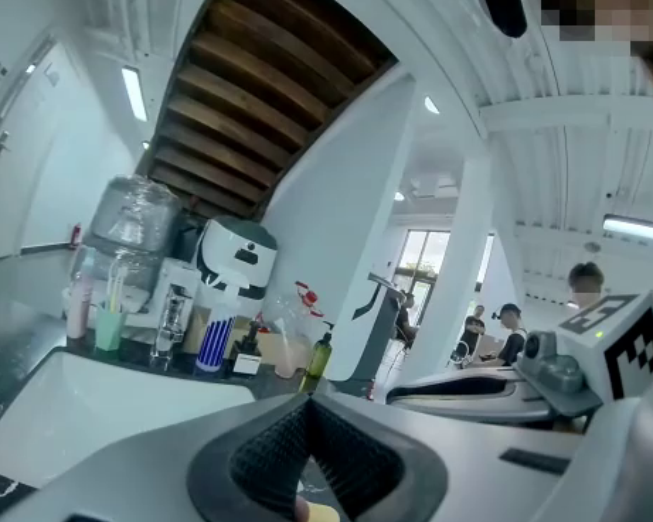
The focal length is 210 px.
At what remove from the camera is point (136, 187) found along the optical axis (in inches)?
39.62

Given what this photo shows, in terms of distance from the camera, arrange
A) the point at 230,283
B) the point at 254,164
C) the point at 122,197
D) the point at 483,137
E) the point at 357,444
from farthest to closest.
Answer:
the point at 254,164
the point at 483,137
the point at 122,197
the point at 230,283
the point at 357,444

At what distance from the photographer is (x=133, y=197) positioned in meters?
0.996

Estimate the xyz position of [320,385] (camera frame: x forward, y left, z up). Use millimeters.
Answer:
(589, 12, -382)

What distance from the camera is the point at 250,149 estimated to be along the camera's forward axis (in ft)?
5.953

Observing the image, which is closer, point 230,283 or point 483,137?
point 230,283

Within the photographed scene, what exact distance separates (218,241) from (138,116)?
2975mm

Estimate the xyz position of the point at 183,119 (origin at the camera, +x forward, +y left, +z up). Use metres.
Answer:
(1.482, 1.207, 1.288)

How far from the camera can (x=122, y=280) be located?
1.173ft

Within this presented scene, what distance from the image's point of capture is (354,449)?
63mm

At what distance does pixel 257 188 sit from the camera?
2.274 m

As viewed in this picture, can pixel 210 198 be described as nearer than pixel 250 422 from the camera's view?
No

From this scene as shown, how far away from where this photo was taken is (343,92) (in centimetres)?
145.4

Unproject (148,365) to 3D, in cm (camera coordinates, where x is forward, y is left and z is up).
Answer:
(32.8, 37.7, -21.5)

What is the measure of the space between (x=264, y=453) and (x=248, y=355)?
1.592ft

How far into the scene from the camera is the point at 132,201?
99.3cm

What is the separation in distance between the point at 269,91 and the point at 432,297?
79.72 inches

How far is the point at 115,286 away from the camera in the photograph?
1.113ft

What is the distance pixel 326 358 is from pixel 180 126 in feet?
7.384

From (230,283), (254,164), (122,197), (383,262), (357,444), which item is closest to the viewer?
(357,444)

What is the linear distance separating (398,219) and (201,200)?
489.8 cm

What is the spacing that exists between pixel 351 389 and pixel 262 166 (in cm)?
221.8
